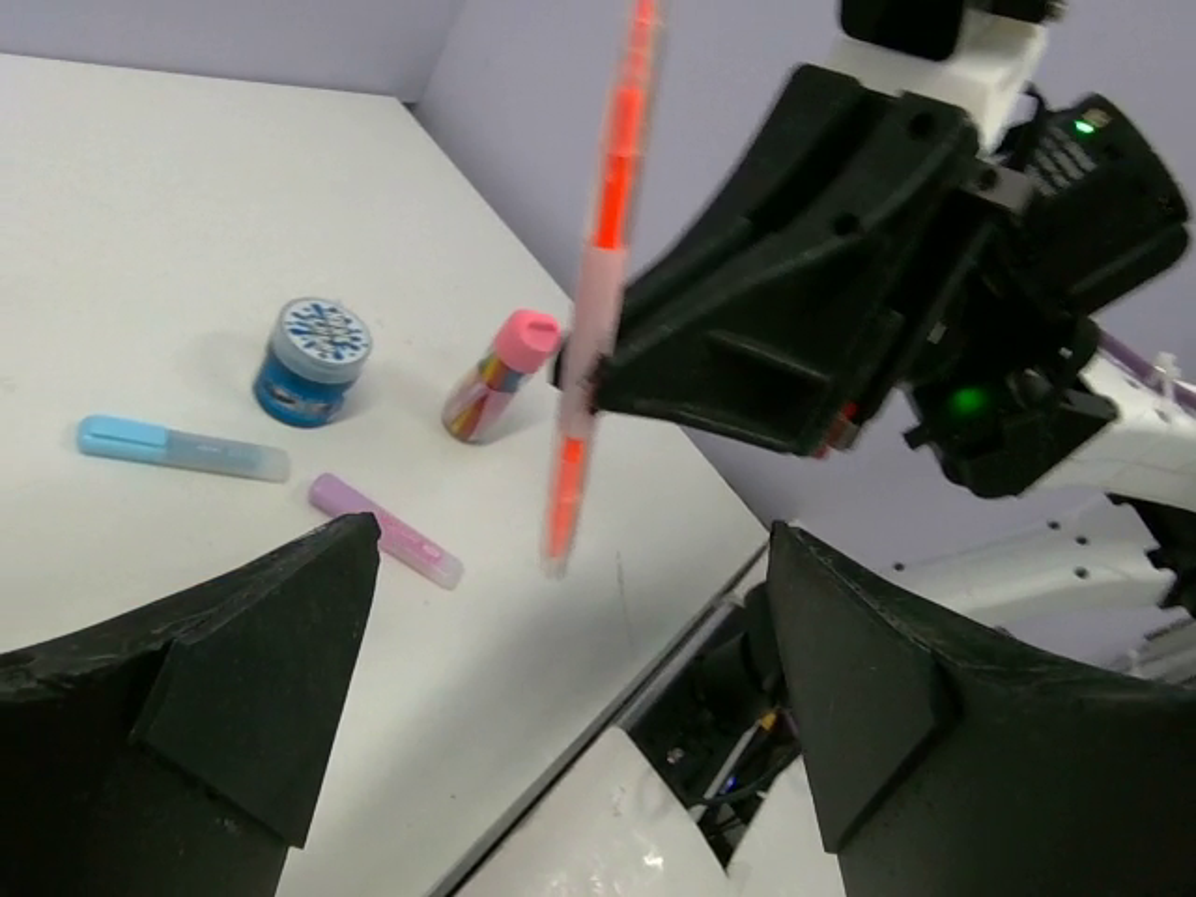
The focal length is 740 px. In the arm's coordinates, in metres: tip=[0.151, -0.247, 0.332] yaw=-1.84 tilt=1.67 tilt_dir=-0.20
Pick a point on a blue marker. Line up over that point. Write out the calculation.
Blue marker: pixel (105, 438)
Spot straight below the gripper: below the image
Gap right in the image ≈ -0.138 m
Gap up in the image ≈ 0.216 m
Image right, in the arm's axes = (cos(yaw), sin(yaw)) = (cos(-1.84), sin(-1.84)) = (-0.266, -0.964)
Image up, in the arm's axes = (-sin(yaw), cos(yaw)) = (0.964, -0.266)
Move = gap right × image right + gap up × image up = -0.138 × (-0.266, -0.964) + 0.216 × (0.964, -0.266) = (0.245, 0.076) m
Target = tip + move = (0.151, -0.247) + (0.245, 0.076) = (0.396, -0.171) m
Distance to move = √(0.245² + 0.076²) = 0.257 m
Lined up to begin with (within 0.02 m)? 0.257 ≥ 0.02, so no
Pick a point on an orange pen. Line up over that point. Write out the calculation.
Orange pen: pixel (604, 256)
Spot straight below the gripper: below the image
Gap right in the image ≈ -0.017 m
Gap up in the image ≈ 0.041 m
Image right, in the arm's axes = (cos(yaw), sin(yaw)) = (cos(-1.84), sin(-1.84)) = (-0.266, -0.964)
Image up, in the arm's axes = (-sin(yaw), cos(yaw)) = (0.964, -0.266)
Move = gap right × image right + gap up × image up = -0.017 × (-0.266, -0.964) + 0.041 × (0.964, -0.266) = (0.044, 0.005) m
Target = tip + move = (0.151, -0.247) + (0.044, 0.005) = (0.195, -0.242) m
Distance to move = √(0.044² + 0.005²) = 0.044 m
Lined up to begin with (within 0.02 m)? 0.044 ≥ 0.02, so no
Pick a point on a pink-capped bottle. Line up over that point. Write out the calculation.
Pink-capped bottle: pixel (526, 344)
Spot straight below the gripper: below the image
Gap right in the image ≈ 0.070 m
Gap up in the image ≈ 0.347 m
Image right, in the arm's axes = (cos(yaw), sin(yaw)) = (cos(-1.84), sin(-1.84)) = (-0.266, -0.964)
Image up, in the arm's axes = (-sin(yaw), cos(yaw)) = (0.964, -0.266)
Move = gap right × image right + gap up × image up = 0.070 × (-0.266, -0.964) + 0.347 × (0.964, -0.266) = (0.316, -0.160) m
Target = tip + move = (0.151, -0.247) + (0.316, -0.160) = (0.467, -0.407) m
Distance to move = √(0.316² + (-0.160)²) = 0.354 m
Lined up to begin with (within 0.02 m)? 0.354 ≥ 0.02, so no
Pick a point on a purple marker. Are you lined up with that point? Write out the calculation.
Purple marker: pixel (329, 494)
Spot straight below the gripper: below the image
Gap right in the image ≈ -0.009 m
Gap up in the image ≈ 0.238 m
Image right, in the arm's axes = (cos(yaw), sin(yaw)) = (cos(-1.84), sin(-1.84)) = (-0.266, -0.964)
Image up, in the arm's axes = (-sin(yaw), cos(yaw)) = (0.964, -0.266)
Move = gap right × image right + gap up × image up = -0.009 × (-0.266, -0.964) + 0.238 × (0.964, -0.266) = (0.232, -0.055) m
Target = tip + move = (0.151, -0.247) + (0.232, -0.055) = (0.383, -0.302) m
Distance to move = √(0.232² + (-0.055)²) = 0.238 m
Lined up (within 0.02 m)? 0.238 ≥ 0.02, so no
